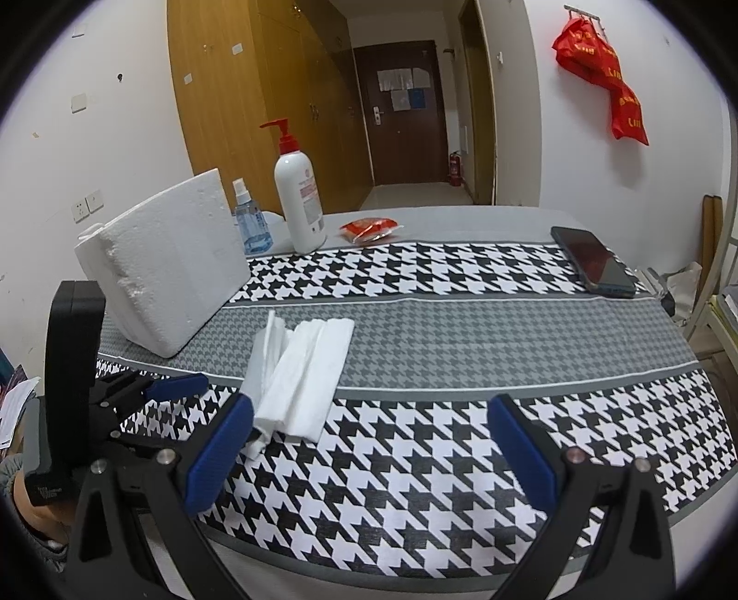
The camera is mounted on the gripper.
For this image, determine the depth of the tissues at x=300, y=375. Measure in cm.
20.3cm.
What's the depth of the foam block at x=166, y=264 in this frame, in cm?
23.5cm.
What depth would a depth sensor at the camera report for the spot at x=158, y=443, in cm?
11.2cm.
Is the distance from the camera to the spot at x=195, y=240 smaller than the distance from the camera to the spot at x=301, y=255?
Yes.
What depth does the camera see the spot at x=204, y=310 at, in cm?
29.3cm.
